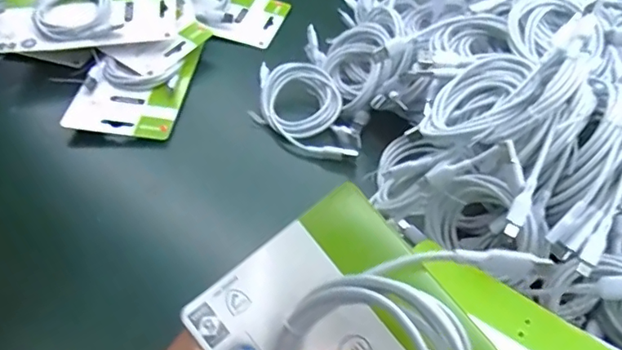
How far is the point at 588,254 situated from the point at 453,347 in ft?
0.59

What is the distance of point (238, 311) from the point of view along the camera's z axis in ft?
0.78

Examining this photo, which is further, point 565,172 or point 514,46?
point 514,46

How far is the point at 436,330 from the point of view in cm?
20.9

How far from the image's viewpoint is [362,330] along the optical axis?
0.797ft

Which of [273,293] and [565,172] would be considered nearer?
[273,293]

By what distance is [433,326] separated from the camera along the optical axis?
20.9cm

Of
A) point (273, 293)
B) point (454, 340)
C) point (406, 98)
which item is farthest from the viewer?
point (406, 98)

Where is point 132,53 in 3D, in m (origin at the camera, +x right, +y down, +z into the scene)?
(-0.185, -0.126, 0.566)

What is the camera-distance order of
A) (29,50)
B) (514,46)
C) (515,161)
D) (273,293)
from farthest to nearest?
(29,50)
(514,46)
(515,161)
(273,293)

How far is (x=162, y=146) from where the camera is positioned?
52.8 centimetres

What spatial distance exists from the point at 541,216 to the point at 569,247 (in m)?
0.03

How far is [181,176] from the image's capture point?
0.58 meters

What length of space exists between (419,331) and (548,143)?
7.99 inches

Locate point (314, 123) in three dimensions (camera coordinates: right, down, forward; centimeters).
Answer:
(0.3, -4.9, 52.4)

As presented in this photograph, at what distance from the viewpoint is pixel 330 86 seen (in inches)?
21.45

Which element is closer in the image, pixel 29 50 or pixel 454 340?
pixel 454 340

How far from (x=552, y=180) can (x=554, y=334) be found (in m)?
0.10

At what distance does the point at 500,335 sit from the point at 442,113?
0.586 feet

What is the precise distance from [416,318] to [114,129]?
1.275ft

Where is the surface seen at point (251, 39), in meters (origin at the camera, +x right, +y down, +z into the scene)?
(-0.069, -0.158, 0.637)

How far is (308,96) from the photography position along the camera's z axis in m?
0.58

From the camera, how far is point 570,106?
1.174ft
